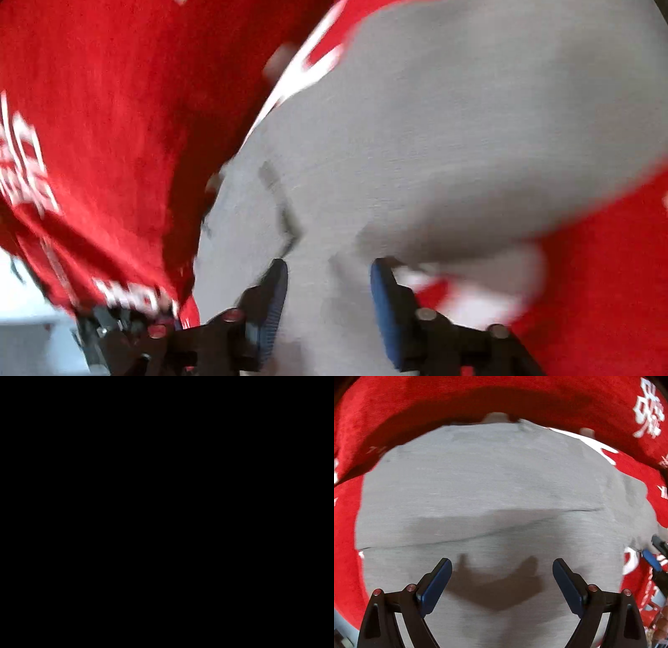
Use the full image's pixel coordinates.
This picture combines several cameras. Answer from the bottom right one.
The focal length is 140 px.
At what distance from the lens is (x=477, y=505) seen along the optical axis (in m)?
0.14

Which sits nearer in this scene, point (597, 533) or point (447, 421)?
point (597, 533)

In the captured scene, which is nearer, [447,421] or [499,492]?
[499,492]

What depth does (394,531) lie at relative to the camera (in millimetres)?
132

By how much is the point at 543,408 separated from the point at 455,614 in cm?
30.8

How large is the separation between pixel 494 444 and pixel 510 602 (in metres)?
0.19

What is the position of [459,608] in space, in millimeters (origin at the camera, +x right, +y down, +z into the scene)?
(-45, 102, 114)

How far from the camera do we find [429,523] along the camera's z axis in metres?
0.14

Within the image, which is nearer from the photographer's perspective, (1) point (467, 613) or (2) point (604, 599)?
(2) point (604, 599)

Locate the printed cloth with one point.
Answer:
(412, 404)

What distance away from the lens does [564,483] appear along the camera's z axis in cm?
15.1

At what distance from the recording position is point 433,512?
14.4 centimetres

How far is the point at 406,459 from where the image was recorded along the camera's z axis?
160 millimetres

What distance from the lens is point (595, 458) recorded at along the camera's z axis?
171 millimetres

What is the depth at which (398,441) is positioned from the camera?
0.18 m

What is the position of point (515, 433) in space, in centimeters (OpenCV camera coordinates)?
(2.1, -11.6, 17.5)

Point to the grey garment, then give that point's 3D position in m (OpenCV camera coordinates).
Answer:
(492, 486), at (-0.010, -0.029, 0.151)

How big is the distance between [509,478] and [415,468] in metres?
0.13

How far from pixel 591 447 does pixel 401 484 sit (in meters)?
0.31
